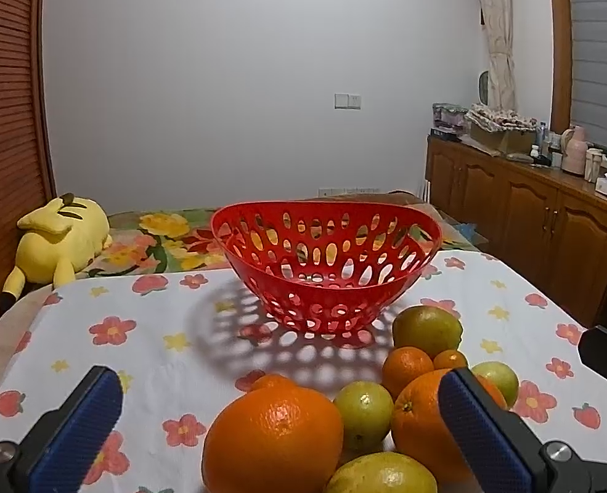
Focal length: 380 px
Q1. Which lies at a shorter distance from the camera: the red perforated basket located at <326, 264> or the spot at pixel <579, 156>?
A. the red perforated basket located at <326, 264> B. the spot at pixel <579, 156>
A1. A. the red perforated basket located at <326, 264>

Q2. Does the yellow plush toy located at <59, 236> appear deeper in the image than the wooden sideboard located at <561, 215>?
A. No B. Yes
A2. A. No

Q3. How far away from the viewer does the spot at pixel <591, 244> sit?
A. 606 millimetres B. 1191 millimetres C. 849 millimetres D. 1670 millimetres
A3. B. 1191 millimetres

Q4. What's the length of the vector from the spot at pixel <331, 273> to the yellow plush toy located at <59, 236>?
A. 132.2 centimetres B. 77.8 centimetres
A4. B. 77.8 centimetres

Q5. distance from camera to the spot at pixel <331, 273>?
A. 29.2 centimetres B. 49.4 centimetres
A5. B. 49.4 centimetres

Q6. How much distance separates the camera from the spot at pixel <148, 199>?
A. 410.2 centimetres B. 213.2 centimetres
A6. B. 213.2 centimetres

